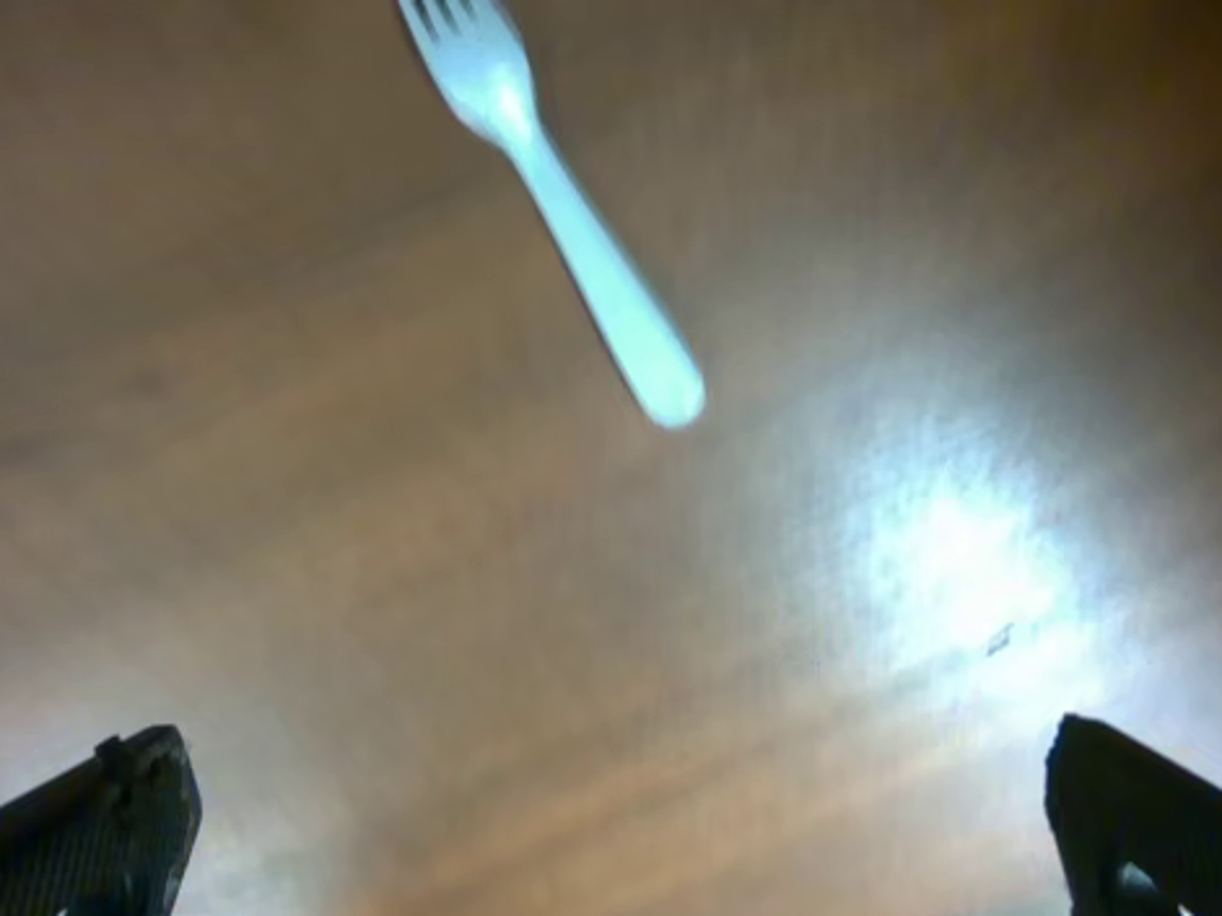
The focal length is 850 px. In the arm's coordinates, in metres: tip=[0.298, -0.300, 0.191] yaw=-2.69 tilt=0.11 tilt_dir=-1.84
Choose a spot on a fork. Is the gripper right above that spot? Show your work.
Fork: at (465, 37)
Spot straight below the gripper: (561, 369)
Gap right in the image ≈ -0.026 m
Gap up in the image ≈ 0.098 m
Image right, in the arm's axes = (cos(yaw), sin(yaw)) = (cos(-2.69), sin(-2.69)) = (-0.900, -0.436)
Image up, in the arm's axes = (-sin(yaw), cos(yaw)) = (0.436, -0.900)
Move = gap right · image right + gap up · image up = -0.026 · (-0.900, -0.436) + 0.098 · (0.436, -0.900) = (0.066, -0.077) m
New position = tip + move = (0.298, -0.300) + (0.066, -0.077) = (0.364, -0.377) m
Length of the move = √(0.066² + (-0.077)²) = 0.101 m
Lined up (within 0.02 m)? 0.101 ≥ 0.02, so no
